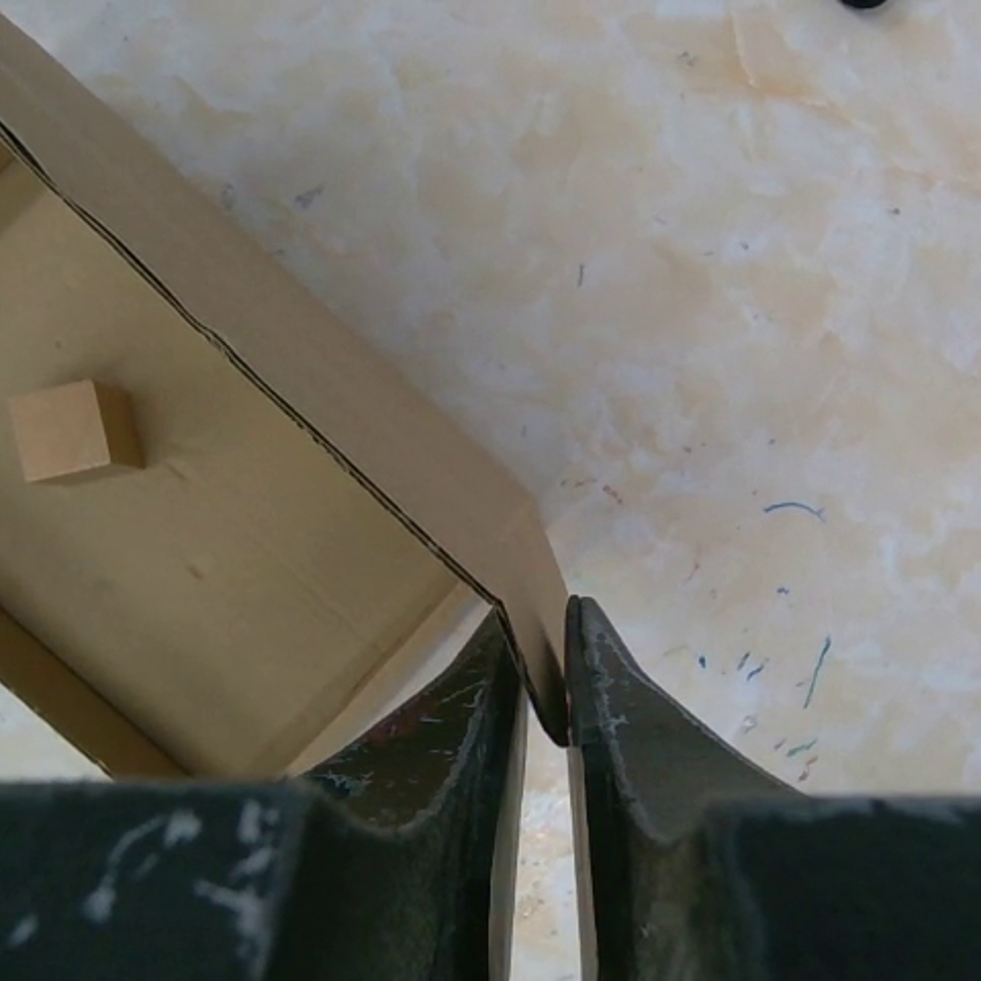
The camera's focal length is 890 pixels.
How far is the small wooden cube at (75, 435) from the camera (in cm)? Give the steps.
Actual span ≈ 2.7 cm
Edge pixels: (66, 386), (85, 480)
Span in pixels = √((85 − 66)² + (480 − 386)²) = 96 px
Distance = focal length × actual span / span in pixels = 890 × 2.7 / 96 = 25.0 cm
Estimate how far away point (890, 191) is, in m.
0.300
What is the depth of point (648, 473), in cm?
29.0
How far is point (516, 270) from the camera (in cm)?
28.8
